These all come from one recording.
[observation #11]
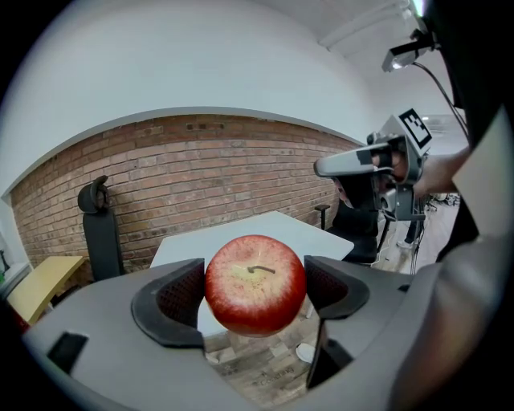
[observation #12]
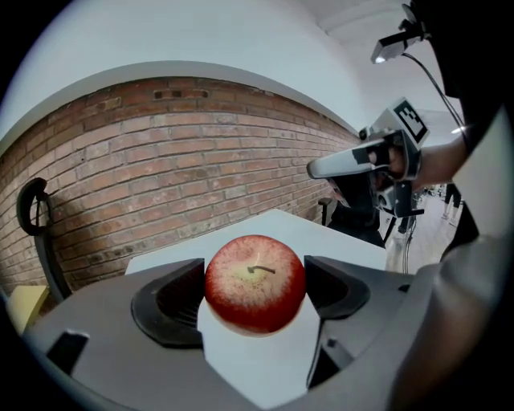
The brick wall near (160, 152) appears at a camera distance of 14 in.
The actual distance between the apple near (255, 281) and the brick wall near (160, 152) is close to 20 in.
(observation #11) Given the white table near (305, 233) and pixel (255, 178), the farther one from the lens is pixel (255, 178).
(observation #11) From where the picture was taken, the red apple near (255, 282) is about 3 in away.
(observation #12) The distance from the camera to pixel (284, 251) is 4 in.
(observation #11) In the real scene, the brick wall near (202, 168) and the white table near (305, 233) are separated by 26 in, point to point.
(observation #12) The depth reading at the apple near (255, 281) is 3 in.
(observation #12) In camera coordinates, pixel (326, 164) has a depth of 5 in.
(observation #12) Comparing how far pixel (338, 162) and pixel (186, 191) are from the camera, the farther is pixel (186, 191).
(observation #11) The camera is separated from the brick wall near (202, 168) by 25 in.
